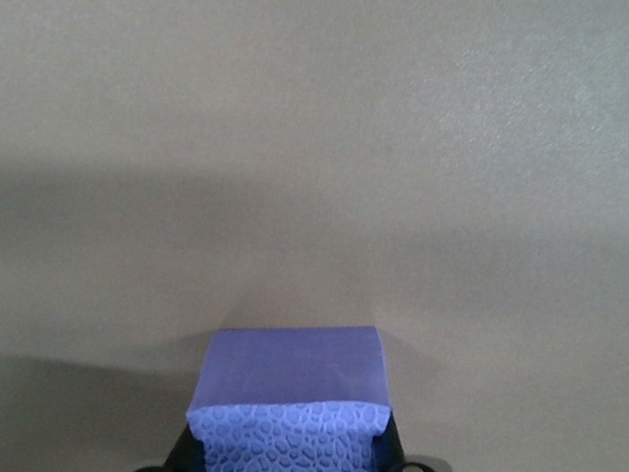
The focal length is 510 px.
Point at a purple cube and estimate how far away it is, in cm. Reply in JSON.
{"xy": [287, 368], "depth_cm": 16.0}
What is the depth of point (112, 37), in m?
0.170
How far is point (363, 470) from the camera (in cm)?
14.3
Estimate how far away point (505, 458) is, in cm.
20.1
